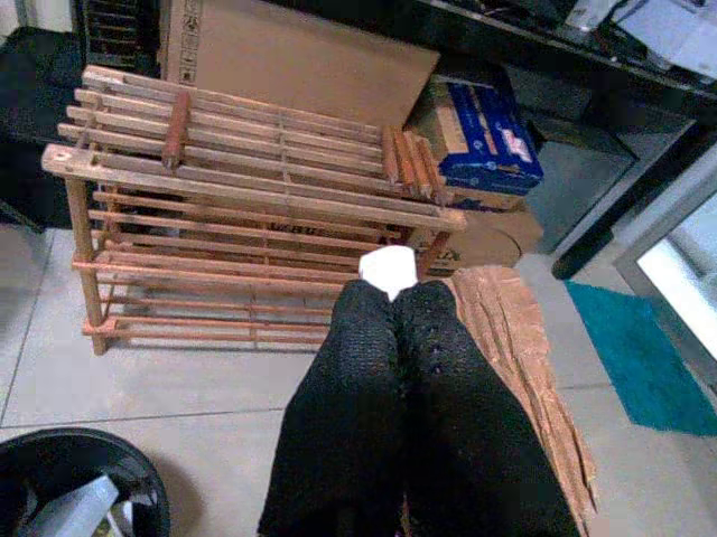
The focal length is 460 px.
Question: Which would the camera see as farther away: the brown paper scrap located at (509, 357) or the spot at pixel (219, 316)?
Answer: the spot at pixel (219, 316)

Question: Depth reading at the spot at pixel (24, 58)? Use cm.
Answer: approximately 100.8 cm

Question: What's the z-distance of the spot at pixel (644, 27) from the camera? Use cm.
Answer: approximately 101.8 cm

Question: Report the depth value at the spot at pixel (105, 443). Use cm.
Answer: approximately 59.6 cm

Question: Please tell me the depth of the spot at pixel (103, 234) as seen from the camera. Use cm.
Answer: approximately 74.3 cm

